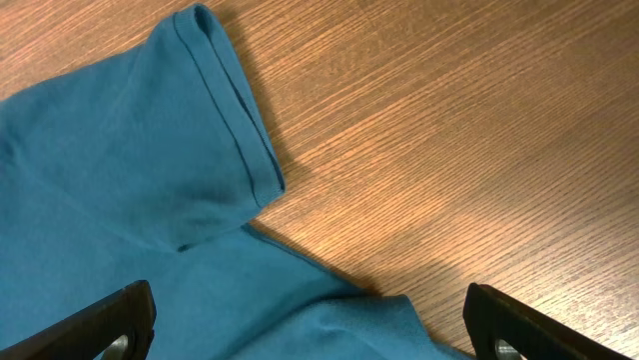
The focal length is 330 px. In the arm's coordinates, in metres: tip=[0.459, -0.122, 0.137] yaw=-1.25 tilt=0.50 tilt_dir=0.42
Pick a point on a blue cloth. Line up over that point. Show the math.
Blue cloth: at (141, 175)
Spot straight below the gripper: (327, 239)
Offset right in the picture ≈ -0.146 m
Offset up in the picture ≈ 0.048 m
Picture right, in the arm's axes = (cos(yaw), sin(yaw)) = (cos(-1.25), sin(-1.25)) = (0.315, -0.949)
Picture up, in the arm's axes = (-sin(yaw), cos(yaw)) = (0.949, 0.315)
Move = offset right × picture right + offset up × picture up = -0.146 × (0.315, -0.949) + 0.048 × (0.949, 0.315) = (0.000, 0.154) m
Target = tip + move = (0.459, -0.122) + (0.000, 0.154) = (0.459, 0.032) m
Length of the move = √(0.000² + 0.154²) = 0.154 m
Lined up already (within 0.02 m)? 0.154 ≥ 0.02, so no
